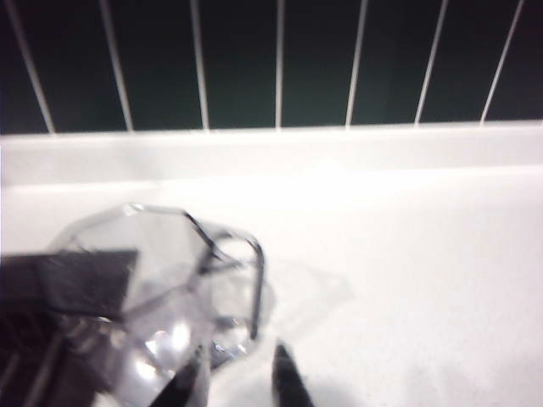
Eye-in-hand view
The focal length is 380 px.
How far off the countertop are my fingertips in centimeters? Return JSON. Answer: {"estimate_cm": 14.4}
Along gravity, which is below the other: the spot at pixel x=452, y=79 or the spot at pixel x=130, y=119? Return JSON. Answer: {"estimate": "spot at pixel x=130, y=119"}
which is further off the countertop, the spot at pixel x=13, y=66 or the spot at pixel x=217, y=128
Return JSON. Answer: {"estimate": "spot at pixel x=13, y=66"}
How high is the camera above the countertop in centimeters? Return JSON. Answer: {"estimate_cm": 23.0}
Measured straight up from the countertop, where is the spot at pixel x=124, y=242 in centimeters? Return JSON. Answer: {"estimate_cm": 0.0}
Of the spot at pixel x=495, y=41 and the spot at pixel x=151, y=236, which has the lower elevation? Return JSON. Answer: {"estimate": "spot at pixel x=151, y=236"}
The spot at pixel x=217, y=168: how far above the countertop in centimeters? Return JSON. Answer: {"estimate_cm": 1.7}
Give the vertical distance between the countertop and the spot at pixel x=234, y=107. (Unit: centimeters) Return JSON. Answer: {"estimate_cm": 8.1}
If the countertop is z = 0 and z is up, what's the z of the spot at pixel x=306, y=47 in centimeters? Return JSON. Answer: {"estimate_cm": 13.9}
